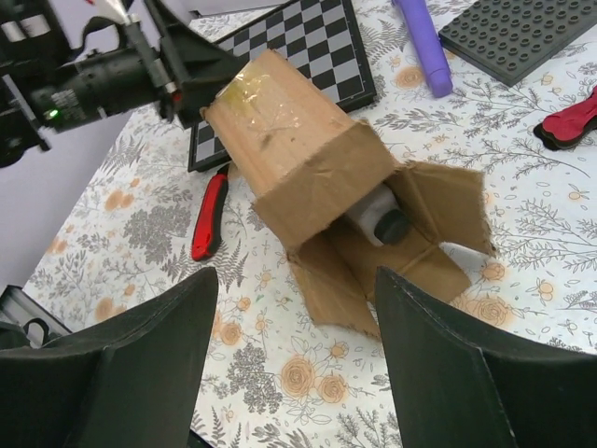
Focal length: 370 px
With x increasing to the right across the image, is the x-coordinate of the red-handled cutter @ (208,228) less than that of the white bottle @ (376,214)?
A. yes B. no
A
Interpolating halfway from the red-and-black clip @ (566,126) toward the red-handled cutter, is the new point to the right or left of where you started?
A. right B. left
B
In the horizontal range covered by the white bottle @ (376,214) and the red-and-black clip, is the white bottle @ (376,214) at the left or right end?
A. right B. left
B
